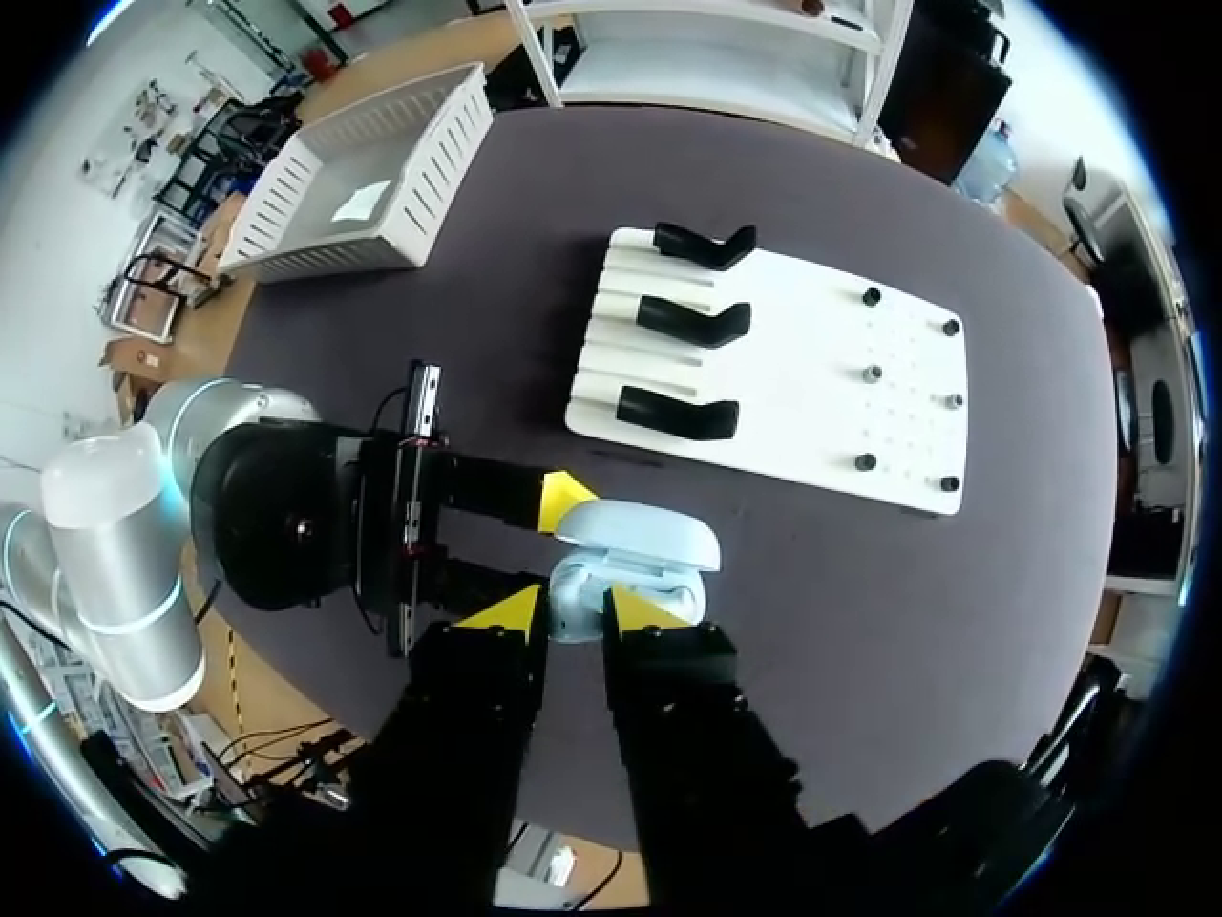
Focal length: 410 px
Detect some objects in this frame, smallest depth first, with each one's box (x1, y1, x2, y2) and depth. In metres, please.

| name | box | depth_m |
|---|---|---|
| black plastic handle | [615, 386, 739, 441] | 0.226 |
| white pegboard | [565, 229, 970, 516] | 0.226 |
| black plastic handle | [636, 296, 752, 350] | 0.232 |
| black plastic handle | [653, 222, 758, 271] | 0.239 |
| white paper | [332, 180, 391, 222] | 0.356 |
| white plastic basket | [220, 63, 493, 283] | 0.359 |

